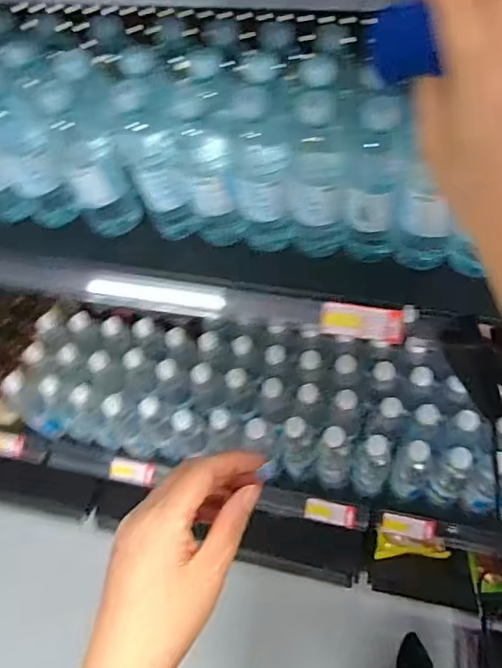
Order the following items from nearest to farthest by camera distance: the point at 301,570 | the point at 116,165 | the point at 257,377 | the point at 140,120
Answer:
the point at 140,120, the point at 116,165, the point at 257,377, the point at 301,570

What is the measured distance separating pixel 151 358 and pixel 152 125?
1.888 ft

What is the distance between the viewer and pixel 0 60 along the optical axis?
615 millimetres

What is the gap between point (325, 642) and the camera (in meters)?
1.271

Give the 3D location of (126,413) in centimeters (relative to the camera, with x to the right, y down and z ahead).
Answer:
(-24.2, 14.8, 111.4)

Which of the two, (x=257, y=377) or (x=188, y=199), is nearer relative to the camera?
(x=188, y=199)

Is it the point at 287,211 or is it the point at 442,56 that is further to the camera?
the point at 287,211

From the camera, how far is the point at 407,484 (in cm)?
99.4

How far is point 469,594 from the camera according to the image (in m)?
1.230

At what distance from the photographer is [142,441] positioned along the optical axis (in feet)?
3.657

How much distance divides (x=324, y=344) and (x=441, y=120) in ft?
2.487

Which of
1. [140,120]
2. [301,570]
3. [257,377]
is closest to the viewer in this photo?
[140,120]

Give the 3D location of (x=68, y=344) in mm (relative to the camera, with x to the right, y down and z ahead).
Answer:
(-346, 12, 1063)

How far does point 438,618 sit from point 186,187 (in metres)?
1.131

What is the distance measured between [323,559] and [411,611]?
0.220 m

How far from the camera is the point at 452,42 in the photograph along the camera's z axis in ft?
0.787

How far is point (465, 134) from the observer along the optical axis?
25.1cm

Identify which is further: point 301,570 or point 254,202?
point 301,570

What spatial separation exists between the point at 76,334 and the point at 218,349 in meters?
0.280

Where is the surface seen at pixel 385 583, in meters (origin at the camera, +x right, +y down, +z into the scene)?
(0.314, 0.562, 1.298)

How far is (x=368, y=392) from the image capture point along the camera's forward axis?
39.11 inches

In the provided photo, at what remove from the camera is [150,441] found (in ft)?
3.616

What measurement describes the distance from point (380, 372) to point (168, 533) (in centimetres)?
69.2
